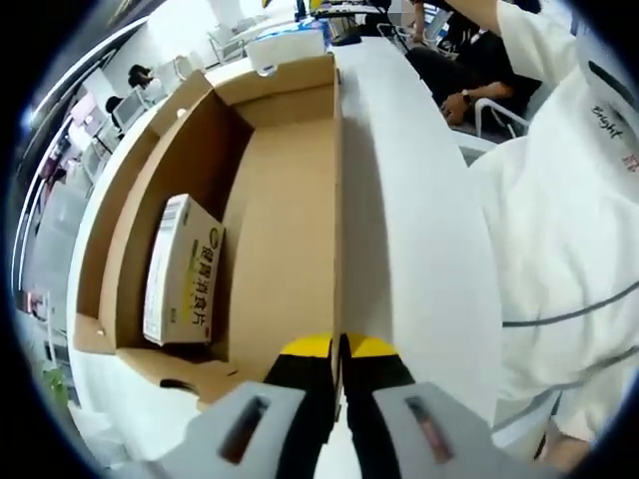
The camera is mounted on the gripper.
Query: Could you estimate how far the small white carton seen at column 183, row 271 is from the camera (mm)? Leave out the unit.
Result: 133
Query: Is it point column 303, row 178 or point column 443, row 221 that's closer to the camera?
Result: point column 443, row 221
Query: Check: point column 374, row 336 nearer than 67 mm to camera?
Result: no
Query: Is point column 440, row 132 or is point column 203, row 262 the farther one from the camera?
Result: point column 440, row 132
